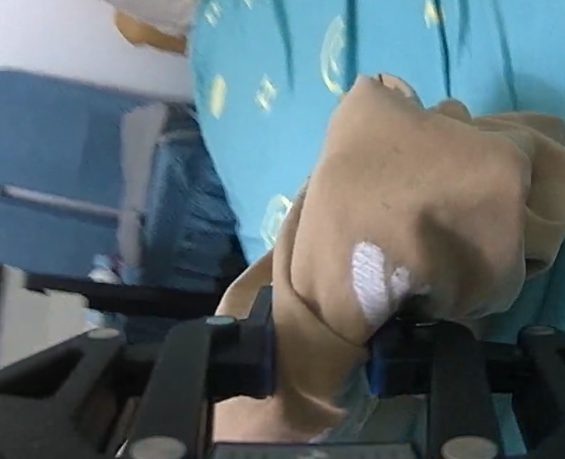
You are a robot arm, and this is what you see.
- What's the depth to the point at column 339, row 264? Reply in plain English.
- Along the camera's viewing axis, the point at column 339, row 264 is 10.2 cm out.
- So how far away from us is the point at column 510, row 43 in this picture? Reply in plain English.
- The depth of the point at column 510, row 43 is 30.0 cm.
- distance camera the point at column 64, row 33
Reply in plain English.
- The camera sees the point at column 64, row 33 at a depth of 129.3 cm.
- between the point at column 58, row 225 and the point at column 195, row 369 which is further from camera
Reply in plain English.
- Between the point at column 58, row 225 and the point at column 195, row 369, the more distant from the lens is the point at column 58, row 225.
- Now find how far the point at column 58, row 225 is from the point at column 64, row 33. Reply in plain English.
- The distance from the point at column 64, row 33 to the point at column 58, row 225 is 61.4 cm.
